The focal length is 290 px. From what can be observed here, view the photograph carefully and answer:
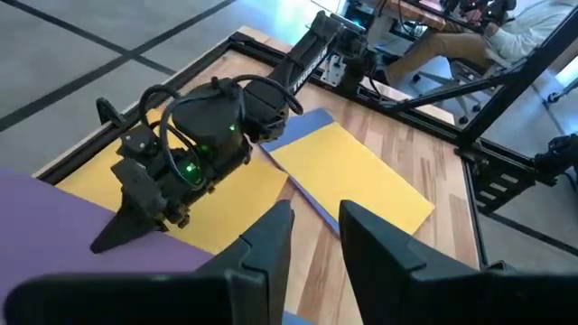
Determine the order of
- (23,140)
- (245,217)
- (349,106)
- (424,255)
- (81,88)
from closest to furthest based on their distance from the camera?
(424,255), (245,217), (349,106), (23,140), (81,88)

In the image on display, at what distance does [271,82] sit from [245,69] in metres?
0.47

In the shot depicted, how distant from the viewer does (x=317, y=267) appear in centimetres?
47.2

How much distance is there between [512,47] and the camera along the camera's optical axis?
7.693ft

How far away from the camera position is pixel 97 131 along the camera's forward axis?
1.684 ft

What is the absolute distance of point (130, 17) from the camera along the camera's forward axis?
2471 mm

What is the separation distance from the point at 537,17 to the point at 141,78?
292.7 centimetres

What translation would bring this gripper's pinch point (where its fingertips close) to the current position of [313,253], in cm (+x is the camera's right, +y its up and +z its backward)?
(2.8, -12.8, -37.8)

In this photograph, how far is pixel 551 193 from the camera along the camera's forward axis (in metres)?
2.42

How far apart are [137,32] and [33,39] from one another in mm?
667

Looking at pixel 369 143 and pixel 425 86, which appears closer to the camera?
pixel 369 143

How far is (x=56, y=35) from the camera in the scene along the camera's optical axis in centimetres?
201.7

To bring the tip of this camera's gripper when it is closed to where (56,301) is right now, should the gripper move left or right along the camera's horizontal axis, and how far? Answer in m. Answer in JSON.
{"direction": "left", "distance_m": 0.039}

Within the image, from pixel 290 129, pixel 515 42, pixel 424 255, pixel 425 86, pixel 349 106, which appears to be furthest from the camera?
pixel 425 86

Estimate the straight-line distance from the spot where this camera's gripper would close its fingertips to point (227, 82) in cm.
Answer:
25.0

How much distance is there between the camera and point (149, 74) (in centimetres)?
202.2

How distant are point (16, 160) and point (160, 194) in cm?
152.1

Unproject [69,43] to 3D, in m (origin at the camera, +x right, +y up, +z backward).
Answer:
(-1.539, 0.842, -2.004)

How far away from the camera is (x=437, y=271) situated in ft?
0.19

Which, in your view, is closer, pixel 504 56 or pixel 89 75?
pixel 89 75

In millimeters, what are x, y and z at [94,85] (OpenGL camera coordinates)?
(-1214, 494, -1787)

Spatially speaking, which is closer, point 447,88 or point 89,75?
point 447,88

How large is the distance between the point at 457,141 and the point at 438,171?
0.595 ft

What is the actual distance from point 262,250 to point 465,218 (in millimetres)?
711

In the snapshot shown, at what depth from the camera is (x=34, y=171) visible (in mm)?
1304

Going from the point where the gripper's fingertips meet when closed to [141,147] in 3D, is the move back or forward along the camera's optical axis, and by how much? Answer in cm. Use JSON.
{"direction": "forward", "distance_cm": 20.3}

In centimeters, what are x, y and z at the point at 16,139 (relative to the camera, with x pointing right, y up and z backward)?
(-131.4, 12.4, -138.6)
